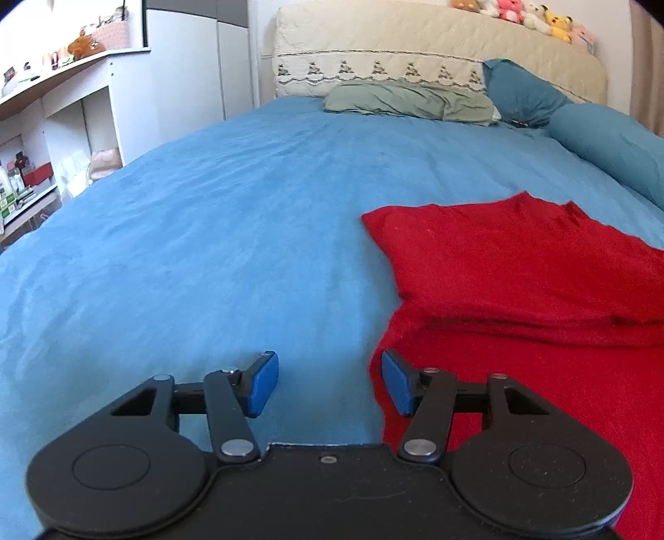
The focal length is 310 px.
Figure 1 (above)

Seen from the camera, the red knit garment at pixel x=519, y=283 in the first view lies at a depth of 19.4 cm.
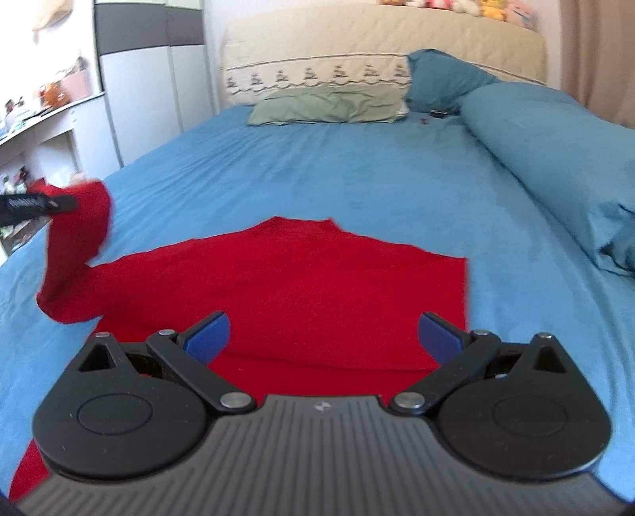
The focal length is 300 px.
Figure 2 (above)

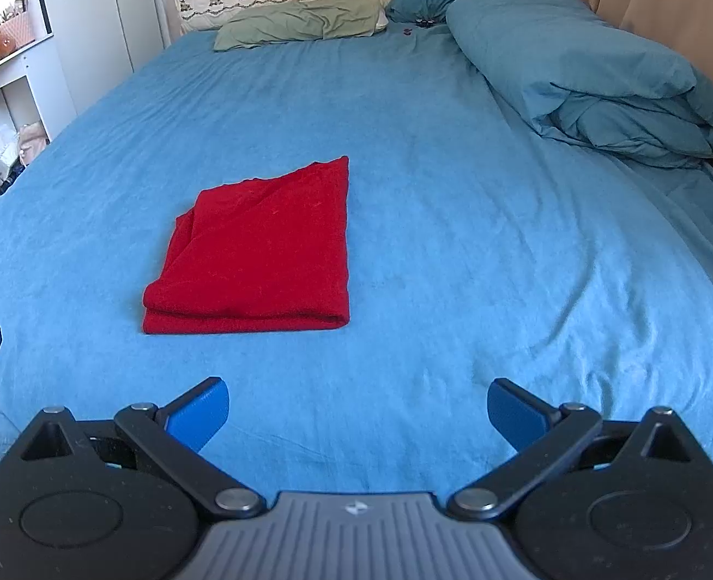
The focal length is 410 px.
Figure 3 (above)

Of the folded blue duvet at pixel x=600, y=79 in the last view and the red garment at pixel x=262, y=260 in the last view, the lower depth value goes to the red garment.
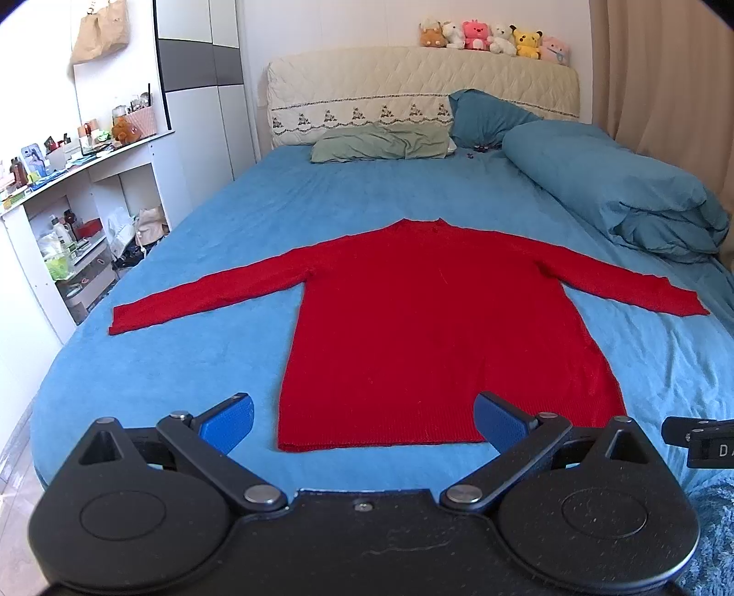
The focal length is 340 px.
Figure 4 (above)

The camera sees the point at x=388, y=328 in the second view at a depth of 29.6 cm.
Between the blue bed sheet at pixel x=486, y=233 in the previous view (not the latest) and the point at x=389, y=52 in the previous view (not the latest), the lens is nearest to the blue bed sheet at pixel x=486, y=233 in the previous view (not the latest).
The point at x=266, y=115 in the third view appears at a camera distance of 87.7 cm.
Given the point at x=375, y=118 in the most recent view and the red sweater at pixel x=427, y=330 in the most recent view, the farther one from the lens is the point at x=375, y=118 in the most recent view.
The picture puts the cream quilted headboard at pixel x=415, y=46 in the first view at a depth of 104.8 cm.
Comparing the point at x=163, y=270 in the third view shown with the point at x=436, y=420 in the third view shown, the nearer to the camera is the point at x=436, y=420 in the third view shown.
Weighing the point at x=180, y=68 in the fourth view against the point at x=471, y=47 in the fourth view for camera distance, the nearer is the point at x=180, y=68 in the fourth view.
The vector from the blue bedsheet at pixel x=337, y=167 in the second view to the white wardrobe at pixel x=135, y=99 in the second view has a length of 135.8 cm.
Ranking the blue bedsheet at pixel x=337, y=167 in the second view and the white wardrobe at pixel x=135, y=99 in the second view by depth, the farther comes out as the white wardrobe.
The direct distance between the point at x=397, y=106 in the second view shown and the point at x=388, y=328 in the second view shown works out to 116.6 cm.
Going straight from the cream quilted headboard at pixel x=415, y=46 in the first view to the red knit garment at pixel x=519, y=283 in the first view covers 142.3 cm.
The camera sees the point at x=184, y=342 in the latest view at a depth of 48.6 cm.
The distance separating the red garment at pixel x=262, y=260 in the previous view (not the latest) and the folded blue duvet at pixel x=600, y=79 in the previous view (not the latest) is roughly 72.1 cm.
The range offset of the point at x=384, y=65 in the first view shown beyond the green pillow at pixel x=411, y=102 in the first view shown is 22.1 cm.
